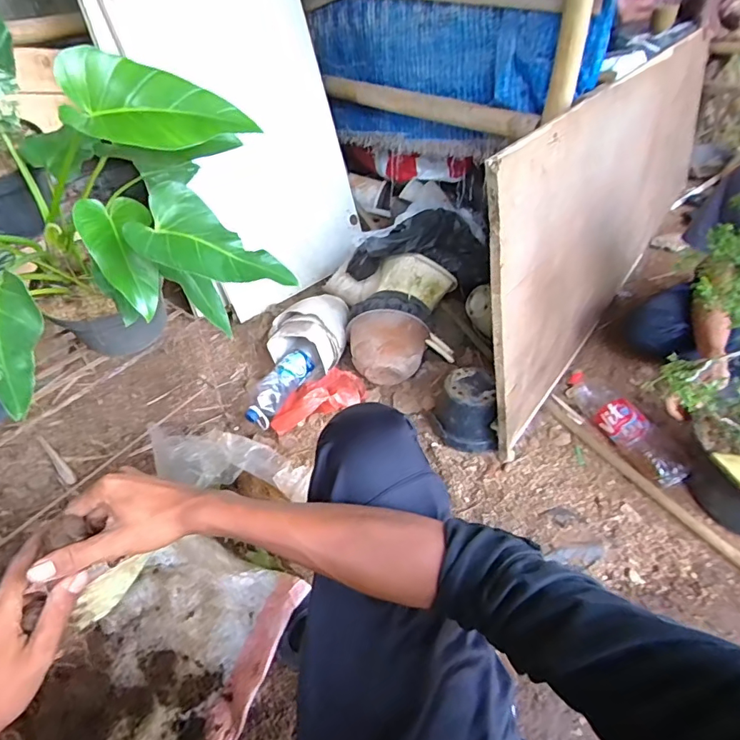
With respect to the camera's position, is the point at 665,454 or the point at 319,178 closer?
the point at 665,454

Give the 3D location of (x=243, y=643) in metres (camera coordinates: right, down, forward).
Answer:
(-0.209, 0.451, 0.800)

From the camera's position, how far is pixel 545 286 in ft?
3.327

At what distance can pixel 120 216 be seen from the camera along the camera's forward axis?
2.127 ft

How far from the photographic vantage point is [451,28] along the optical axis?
4.139ft

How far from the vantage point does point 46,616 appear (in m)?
0.383

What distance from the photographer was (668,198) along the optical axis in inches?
79.23

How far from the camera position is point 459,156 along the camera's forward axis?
1499mm

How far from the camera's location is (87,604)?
1.389 feet

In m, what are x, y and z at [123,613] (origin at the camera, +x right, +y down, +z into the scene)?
(-0.443, 0.436, 0.865)

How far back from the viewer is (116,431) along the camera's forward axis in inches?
48.60

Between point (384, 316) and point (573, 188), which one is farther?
point (384, 316)

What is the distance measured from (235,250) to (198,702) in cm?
69.8

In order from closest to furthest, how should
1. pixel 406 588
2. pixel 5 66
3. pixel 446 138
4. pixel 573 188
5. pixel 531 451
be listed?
1. pixel 406 588
2. pixel 5 66
3. pixel 573 188
4. pixel 531 451
5. pixel 446 138

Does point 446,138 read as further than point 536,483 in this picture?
Yes

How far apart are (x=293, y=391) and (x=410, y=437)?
77.9 centimetres

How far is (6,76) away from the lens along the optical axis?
0.689 m

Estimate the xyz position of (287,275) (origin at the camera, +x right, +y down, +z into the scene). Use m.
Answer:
(-0.110, -0.126, 0.632)

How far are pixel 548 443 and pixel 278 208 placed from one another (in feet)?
3.825

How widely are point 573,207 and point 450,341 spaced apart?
0.474 m

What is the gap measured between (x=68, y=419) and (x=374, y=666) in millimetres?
1159

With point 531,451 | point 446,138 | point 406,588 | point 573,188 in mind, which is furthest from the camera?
point 446,138

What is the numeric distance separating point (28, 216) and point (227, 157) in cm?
80.2
